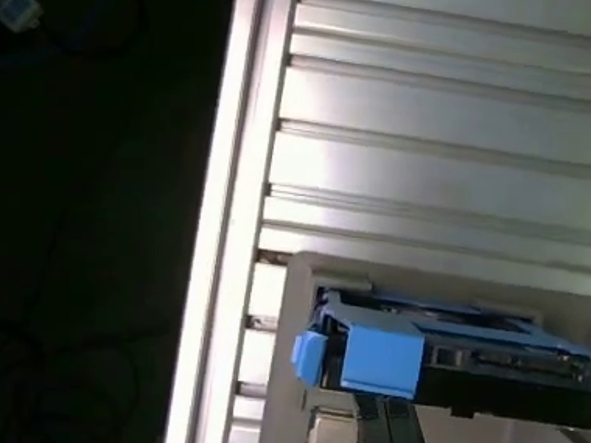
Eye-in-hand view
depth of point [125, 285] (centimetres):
123.7
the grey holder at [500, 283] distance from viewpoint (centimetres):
36.5
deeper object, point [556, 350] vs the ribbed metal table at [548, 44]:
ribbed metal table at [548, 44]
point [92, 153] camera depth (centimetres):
123.7
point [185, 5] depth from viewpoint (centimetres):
122.6
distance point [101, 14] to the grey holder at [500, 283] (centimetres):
110.1
